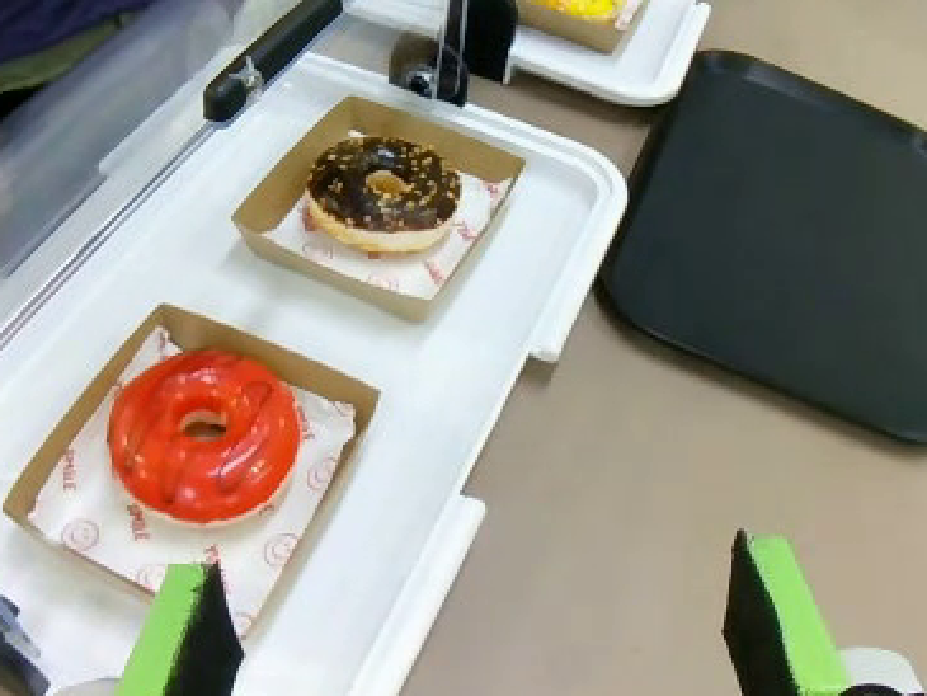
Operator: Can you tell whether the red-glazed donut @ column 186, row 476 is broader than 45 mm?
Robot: Yes
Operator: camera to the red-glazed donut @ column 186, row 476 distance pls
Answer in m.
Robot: 0.404 m
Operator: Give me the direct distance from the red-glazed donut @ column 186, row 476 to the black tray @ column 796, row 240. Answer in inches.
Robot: 17.2 in
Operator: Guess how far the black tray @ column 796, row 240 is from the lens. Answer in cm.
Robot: 60.2 cm
